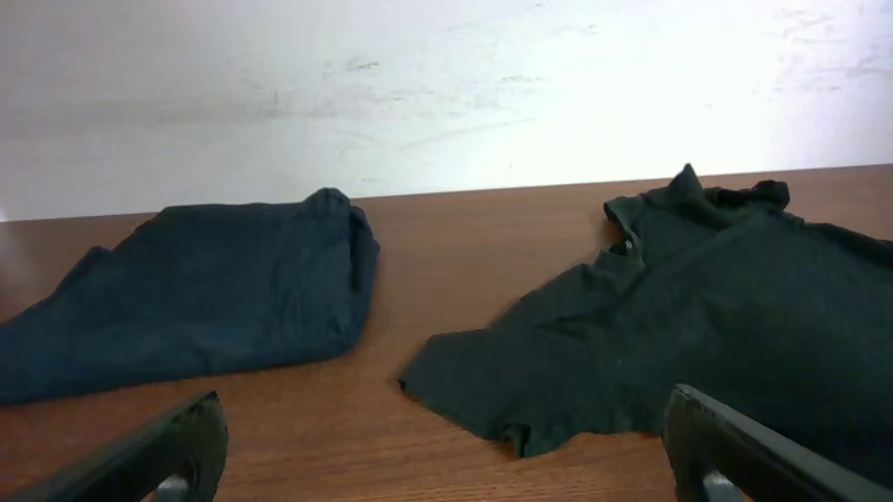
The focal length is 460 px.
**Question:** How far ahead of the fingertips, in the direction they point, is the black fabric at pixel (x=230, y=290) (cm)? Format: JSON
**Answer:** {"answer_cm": 24.8}

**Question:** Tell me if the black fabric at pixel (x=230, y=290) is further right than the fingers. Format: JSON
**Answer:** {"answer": false}

